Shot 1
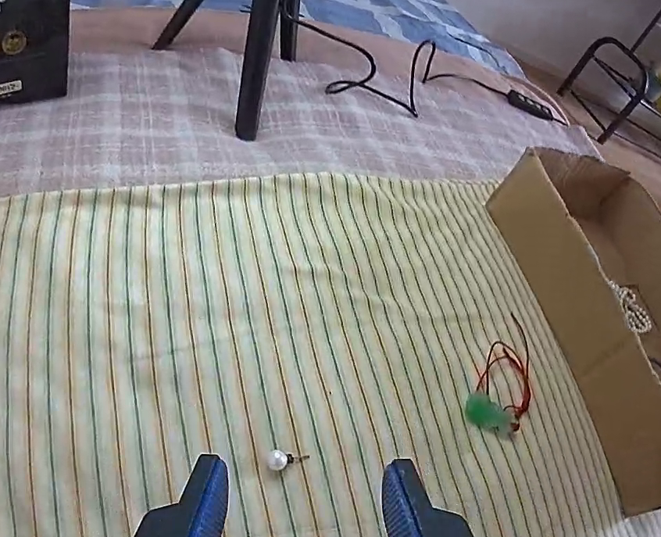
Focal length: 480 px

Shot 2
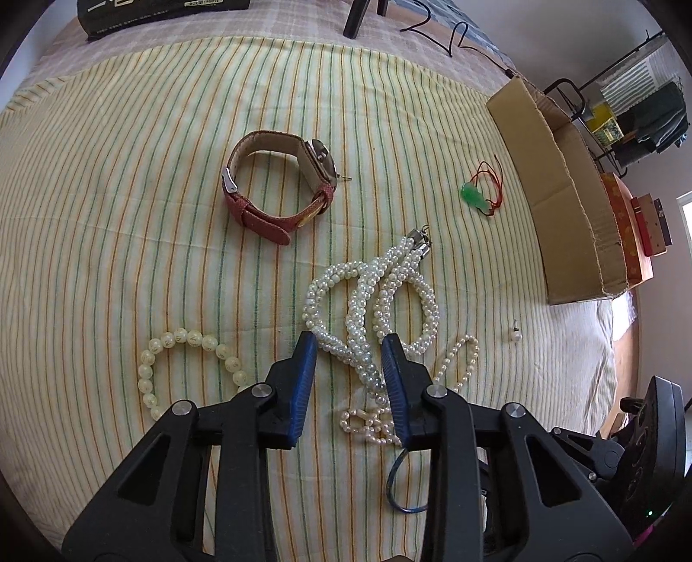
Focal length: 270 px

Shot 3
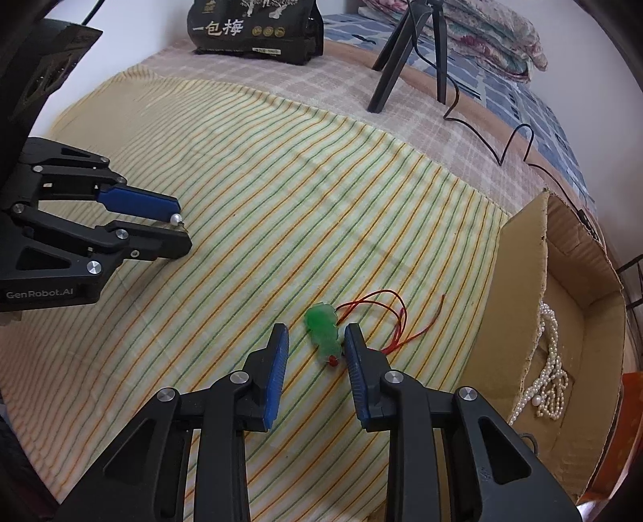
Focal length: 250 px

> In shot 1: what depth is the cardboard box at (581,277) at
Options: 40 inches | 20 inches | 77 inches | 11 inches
11 inches
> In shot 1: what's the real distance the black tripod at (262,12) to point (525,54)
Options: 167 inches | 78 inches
78 inches
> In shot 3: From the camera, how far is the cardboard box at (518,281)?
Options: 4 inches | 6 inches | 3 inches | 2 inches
4 inches
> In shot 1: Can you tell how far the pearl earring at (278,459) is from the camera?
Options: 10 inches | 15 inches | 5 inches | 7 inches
7 inches
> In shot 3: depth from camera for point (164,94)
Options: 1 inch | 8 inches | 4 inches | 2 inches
8 inches
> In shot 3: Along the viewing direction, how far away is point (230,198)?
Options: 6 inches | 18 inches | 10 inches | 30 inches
6 inches
